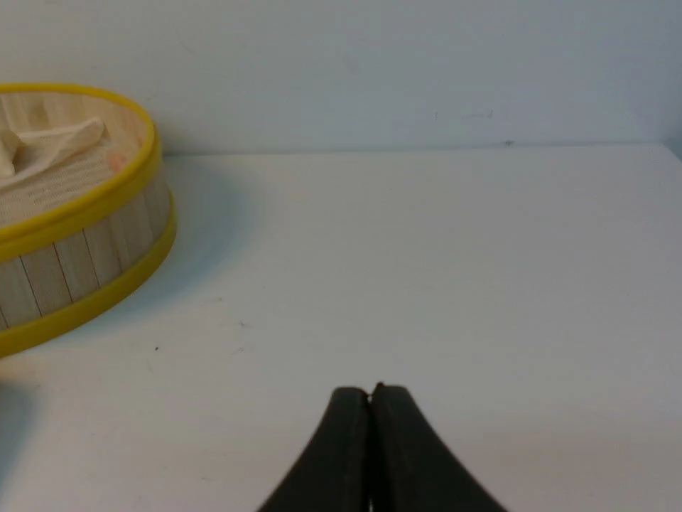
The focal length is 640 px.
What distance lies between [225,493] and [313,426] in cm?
5.4

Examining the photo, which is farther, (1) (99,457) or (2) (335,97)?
(2) (335,97)

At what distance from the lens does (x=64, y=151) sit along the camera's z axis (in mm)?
514

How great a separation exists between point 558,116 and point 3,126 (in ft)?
1.53

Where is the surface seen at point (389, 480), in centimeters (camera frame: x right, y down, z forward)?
(0.7, 3.1, 8.7)

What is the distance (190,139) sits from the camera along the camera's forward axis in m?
0.58

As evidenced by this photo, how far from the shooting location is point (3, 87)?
0.53 metres

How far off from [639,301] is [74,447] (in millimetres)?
334

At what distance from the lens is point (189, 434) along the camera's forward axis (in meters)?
0.32

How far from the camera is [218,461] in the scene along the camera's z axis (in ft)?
1.01

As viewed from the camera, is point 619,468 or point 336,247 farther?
point 336,247

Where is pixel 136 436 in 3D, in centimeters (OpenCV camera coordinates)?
(-10.3, 9.1, 32.3)

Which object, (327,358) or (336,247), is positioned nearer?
(327,358)

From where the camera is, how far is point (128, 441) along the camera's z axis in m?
0.32

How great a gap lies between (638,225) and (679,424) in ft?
0.64

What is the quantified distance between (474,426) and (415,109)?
0.32 metres

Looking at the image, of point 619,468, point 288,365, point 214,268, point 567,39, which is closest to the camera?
point 619,468

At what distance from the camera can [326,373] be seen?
0.36 metres

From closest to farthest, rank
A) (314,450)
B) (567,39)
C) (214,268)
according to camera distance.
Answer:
1. (314,450)
2. (214,268)
3. (567,39)

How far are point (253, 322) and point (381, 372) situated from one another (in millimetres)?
90

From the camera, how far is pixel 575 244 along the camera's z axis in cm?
45.6

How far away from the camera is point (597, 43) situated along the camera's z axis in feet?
1.72

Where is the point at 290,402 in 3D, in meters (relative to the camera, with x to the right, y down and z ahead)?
(-0.027, 0.077, 0.339)
